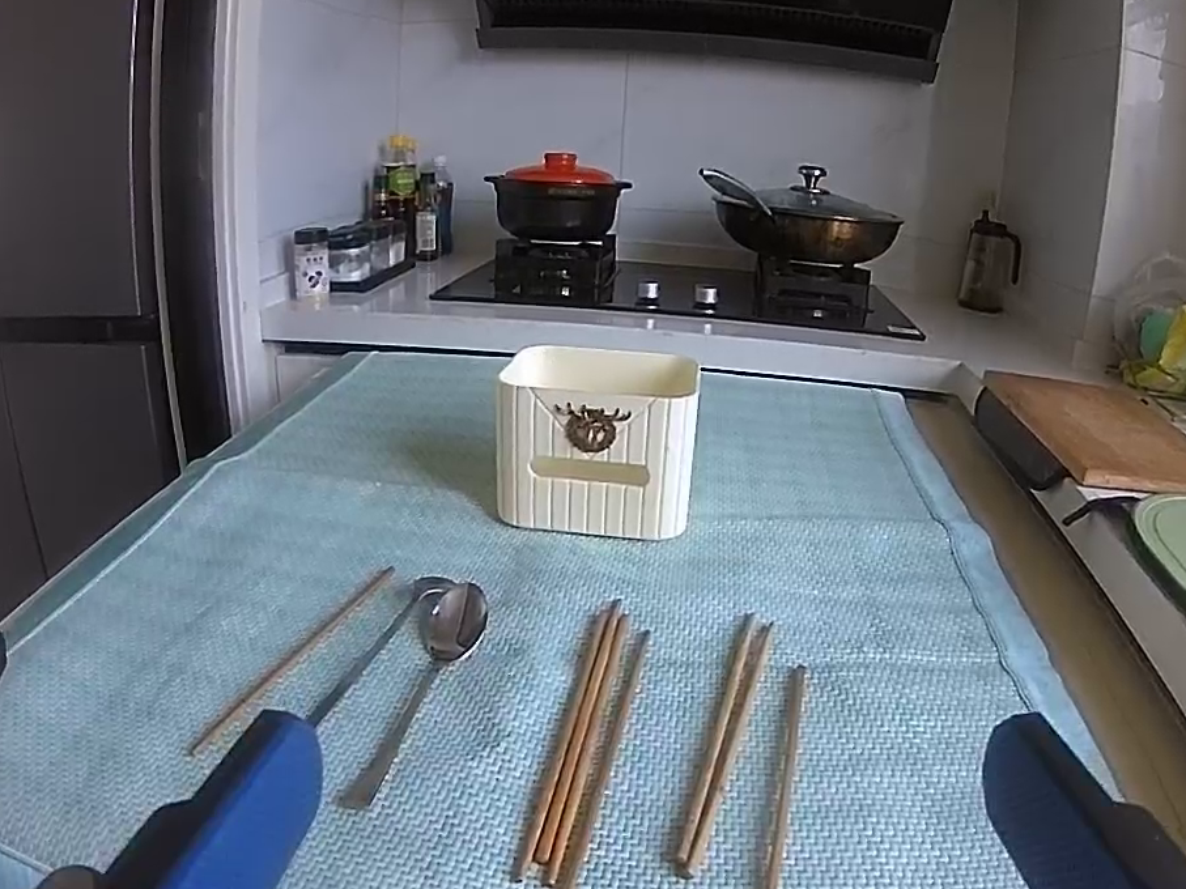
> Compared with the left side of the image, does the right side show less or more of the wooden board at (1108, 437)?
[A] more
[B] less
A
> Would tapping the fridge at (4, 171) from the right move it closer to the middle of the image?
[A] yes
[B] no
B
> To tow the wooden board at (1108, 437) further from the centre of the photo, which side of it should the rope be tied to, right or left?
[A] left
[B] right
B
